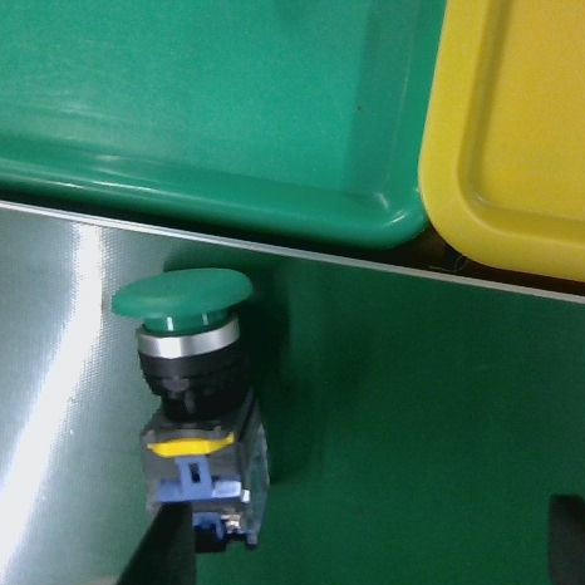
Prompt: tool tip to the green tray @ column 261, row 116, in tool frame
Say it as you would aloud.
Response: left four centimetres, up twelve centimetres, forward ten centimetres

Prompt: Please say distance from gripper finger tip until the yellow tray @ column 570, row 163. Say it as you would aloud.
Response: seventeen centimetres

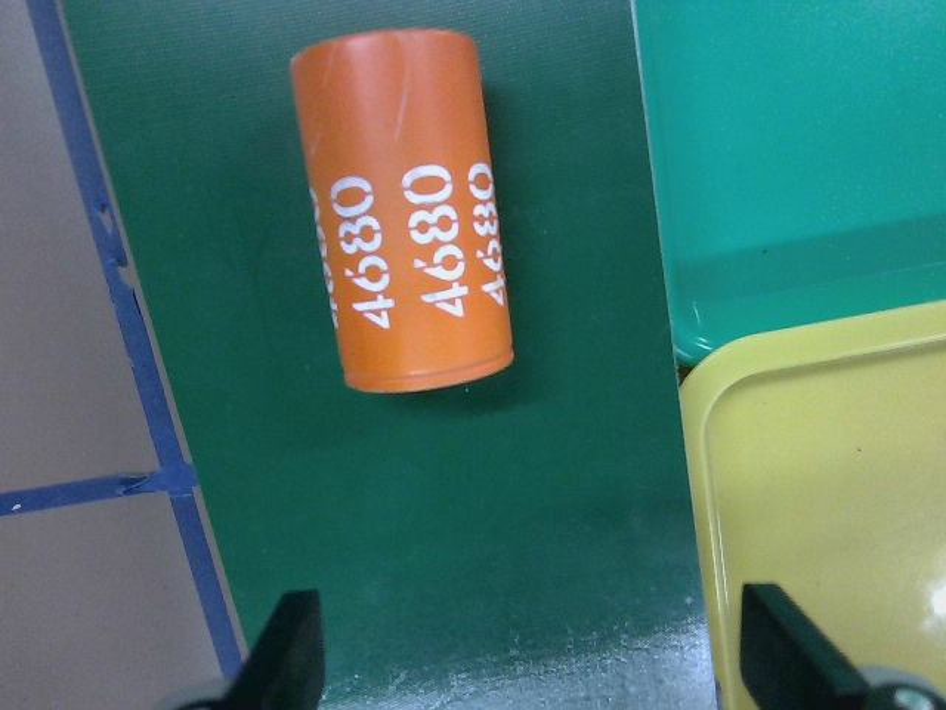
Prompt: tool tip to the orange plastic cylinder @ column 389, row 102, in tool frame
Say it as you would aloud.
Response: left three centimetres, up eleven centimetres, back zero centimetres

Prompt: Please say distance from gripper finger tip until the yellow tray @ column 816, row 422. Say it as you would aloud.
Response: eighteen centimetres

